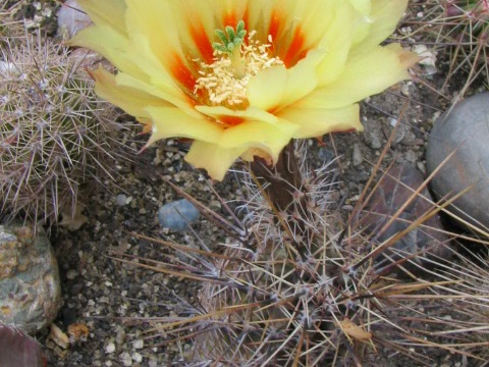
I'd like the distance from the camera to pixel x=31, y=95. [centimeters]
about 33 cm
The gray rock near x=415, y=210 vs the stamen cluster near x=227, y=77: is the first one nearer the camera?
no
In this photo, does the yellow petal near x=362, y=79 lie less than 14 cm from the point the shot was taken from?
no
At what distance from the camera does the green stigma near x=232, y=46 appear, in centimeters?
about 28 cm
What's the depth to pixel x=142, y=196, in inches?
about 15 in
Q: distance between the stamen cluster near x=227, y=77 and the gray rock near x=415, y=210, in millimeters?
about 108 mm
